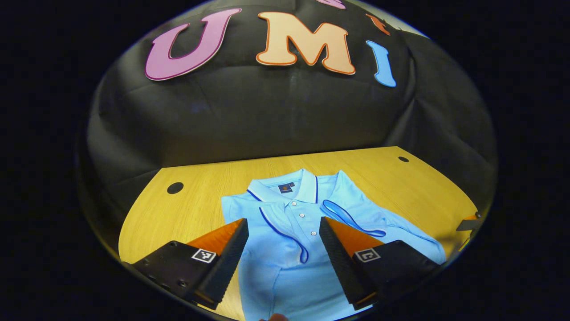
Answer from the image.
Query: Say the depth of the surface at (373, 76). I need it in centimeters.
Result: 35.7 centimeters
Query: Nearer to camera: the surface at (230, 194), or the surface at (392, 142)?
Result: the surface at (230, 194)
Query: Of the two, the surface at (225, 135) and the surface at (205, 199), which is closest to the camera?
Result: the surface at (205, 199)
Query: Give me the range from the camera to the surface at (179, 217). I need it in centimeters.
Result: 22.0 centimeters
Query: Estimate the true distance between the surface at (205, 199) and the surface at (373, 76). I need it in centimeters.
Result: 69.9 centimeters
